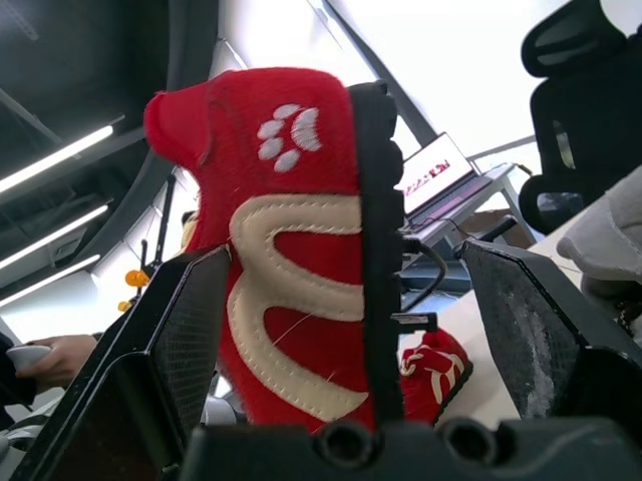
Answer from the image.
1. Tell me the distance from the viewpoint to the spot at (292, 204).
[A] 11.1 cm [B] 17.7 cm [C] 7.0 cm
[A]
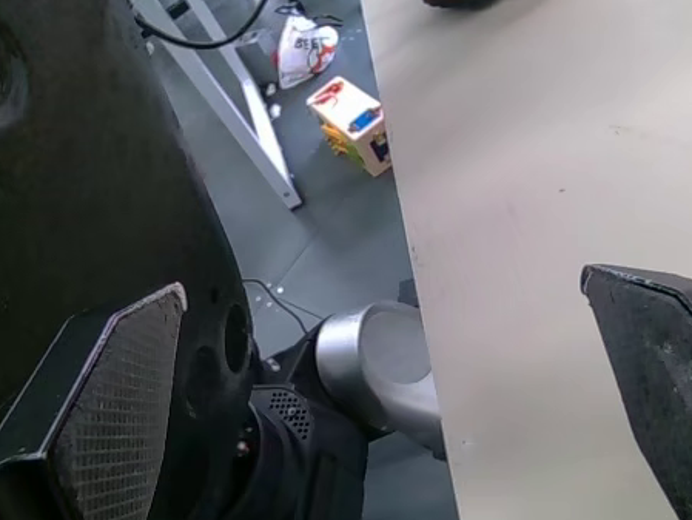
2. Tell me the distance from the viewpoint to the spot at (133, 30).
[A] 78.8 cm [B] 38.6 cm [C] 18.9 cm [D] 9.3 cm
[C]
